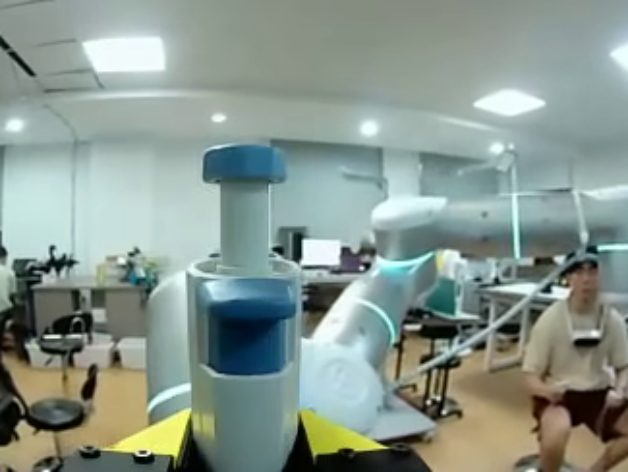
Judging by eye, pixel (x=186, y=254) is 4.99 meters from the camera.
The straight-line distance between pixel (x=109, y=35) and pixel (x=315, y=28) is 1.45 meters.
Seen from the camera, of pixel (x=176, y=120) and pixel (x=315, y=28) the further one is pixel (x=176, y=120).
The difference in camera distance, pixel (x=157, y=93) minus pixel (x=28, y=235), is -0.91 meters.
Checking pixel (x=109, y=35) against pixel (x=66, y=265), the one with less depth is pixel (x=109, y=35).
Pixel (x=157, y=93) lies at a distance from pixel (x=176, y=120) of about 0.90 meters.
